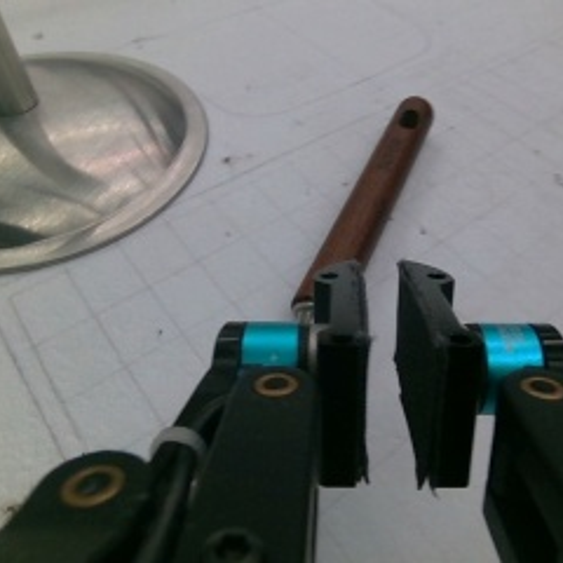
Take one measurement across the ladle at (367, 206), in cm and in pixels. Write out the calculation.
Real size ≈ 1.6 cm
Edges: (350, 197), (387, 217)
Apparent size = √((387 - 350)² + (217 - 197)²) = 42 px
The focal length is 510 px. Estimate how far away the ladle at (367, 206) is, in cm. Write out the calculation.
Distance from the camera = focal length × real size / apparent size = 510 × 1.6 / 42 = 19.4 cm
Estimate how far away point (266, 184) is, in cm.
20.9
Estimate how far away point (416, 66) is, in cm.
28.2
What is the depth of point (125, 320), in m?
0.16
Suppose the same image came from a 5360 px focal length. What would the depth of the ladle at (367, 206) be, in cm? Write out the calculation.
Distance from the camera = focal length × real size / apparent size = 5360 × 1.6 / 42 = 204.2 cm
